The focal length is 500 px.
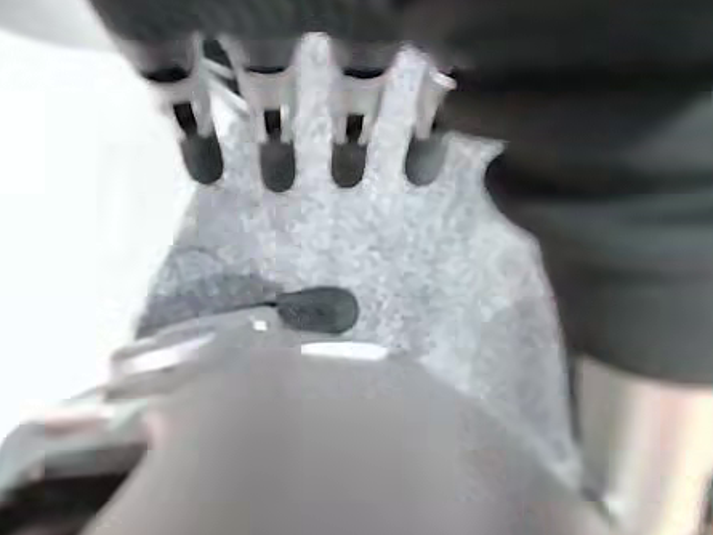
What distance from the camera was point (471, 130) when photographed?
71 mm

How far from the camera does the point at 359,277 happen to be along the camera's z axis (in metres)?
0.660

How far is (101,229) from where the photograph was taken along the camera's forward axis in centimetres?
59.3

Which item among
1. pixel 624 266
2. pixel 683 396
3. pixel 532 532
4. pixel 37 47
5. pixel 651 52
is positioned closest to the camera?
pixel 651 52

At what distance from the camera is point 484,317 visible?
69.5 centimetres

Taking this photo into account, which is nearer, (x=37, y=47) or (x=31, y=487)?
(x=31, y=487)

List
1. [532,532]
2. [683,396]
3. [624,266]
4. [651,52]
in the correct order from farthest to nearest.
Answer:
[532,532] → [683,396] → [624,266] → [651,52]

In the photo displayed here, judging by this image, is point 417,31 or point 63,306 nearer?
point 417,31

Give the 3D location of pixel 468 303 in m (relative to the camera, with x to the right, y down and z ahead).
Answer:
(0.148, 0.050, 0.689)

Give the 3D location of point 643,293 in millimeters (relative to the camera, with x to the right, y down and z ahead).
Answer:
(41, 4, 77)

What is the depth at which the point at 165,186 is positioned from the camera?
0.611 meters

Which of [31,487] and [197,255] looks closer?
[31,487]

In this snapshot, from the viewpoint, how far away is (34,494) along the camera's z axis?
14.7 cm

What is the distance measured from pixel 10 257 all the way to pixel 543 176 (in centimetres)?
66.6

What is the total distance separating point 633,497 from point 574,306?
113 mm

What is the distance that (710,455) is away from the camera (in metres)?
0.143

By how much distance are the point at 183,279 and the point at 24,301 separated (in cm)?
18.8

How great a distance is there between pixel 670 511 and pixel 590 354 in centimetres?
10.6

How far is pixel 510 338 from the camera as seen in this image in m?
0.705

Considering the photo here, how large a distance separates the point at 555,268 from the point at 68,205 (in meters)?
0.636

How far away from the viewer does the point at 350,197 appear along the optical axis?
2.145 feet

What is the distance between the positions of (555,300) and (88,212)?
2.035ft

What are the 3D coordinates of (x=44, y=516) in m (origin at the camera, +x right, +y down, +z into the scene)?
(-0.093, 0.074, 0.137)
